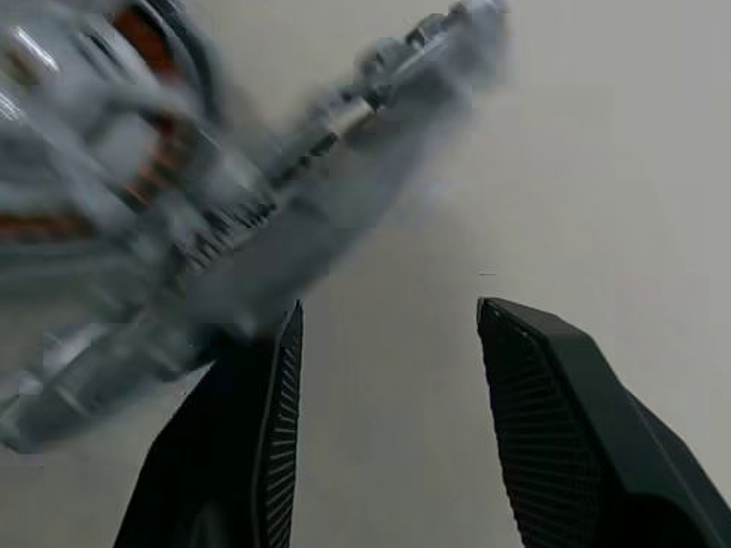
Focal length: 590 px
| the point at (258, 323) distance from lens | 7.5 cm. |
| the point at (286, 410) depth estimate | 7.3 cm. |
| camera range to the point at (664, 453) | 6.4 cm. |
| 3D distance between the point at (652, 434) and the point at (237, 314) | 4.9 cm. |
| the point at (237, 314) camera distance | 7.3 cm. |
